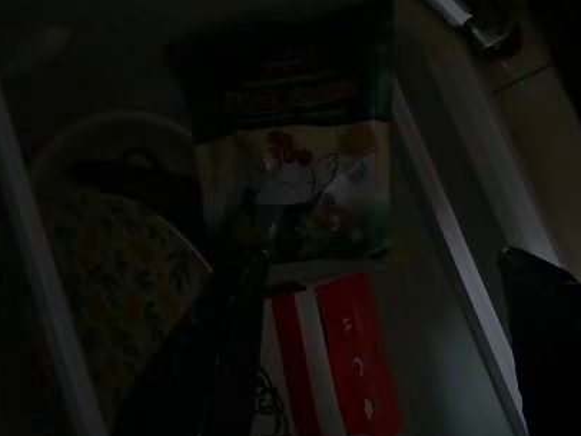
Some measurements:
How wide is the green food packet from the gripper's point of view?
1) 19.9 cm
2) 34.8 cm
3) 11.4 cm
3
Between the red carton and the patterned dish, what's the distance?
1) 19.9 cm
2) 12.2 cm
2
